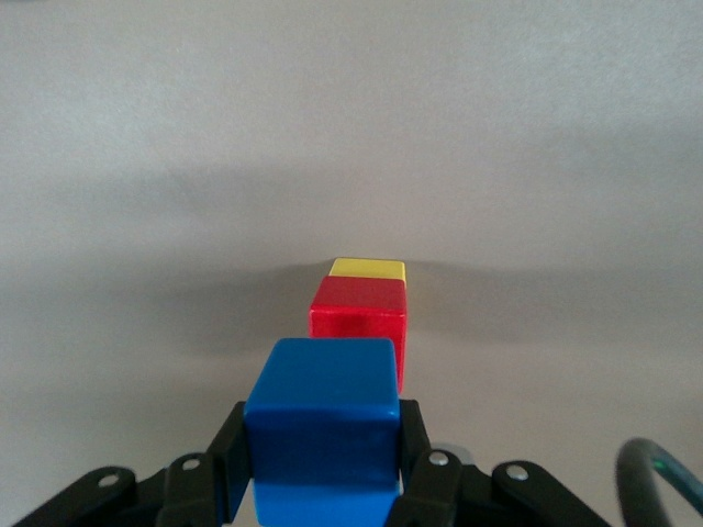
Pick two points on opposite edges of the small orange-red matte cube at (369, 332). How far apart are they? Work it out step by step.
Real span ≈ 4.9 cm
Opposite edges: (309, 329), (404, 335)
Span in the image = √((404 - 309)² + (335 - 329)²) = 95 px
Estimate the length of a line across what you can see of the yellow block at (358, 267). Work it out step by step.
Real span ≈ 4.8 cm
Opposite edges: (333, 265), (405, 271)
Span in the image = √((405 - 333)² + (271 - 265)²) = 72 px
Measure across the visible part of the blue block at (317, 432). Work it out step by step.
Real span ≈ 4.7 cm
Opposite edges: (247, 432), (398, 432)
Span in the image = 398 - 247 = 151 px
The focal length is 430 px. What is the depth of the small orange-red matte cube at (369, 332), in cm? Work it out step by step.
Distance = focal length · real span / span in the image = 430 · 4.9 / 95 = 22.2 cm
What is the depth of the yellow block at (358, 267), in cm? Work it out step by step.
Distance = focal length · real span / span in the image = 430 · 4.8 / 72 = 28.7 cm
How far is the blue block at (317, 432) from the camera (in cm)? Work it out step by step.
Distance = focal length · real span / span in the image = 430 · 4.7 / 151 = 13.4 cm
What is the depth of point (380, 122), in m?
0.272
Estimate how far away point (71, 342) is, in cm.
34.8
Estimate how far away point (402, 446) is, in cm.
13.0
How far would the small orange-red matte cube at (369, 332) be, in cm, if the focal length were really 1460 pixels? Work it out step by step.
Distance = focal length · real span / span in the image = 1460 · 4.9 / 95 = 75.3 cm
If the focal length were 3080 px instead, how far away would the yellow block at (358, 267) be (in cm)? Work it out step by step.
Distance = focal length · real span / span in the image = 3080 · 4.8 / 72 = 205.3 cm
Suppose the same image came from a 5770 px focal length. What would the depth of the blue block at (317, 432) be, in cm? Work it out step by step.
Distance = focal length · real span / span in the image = 5770 · 4.7 / 151 = 179.6 cm
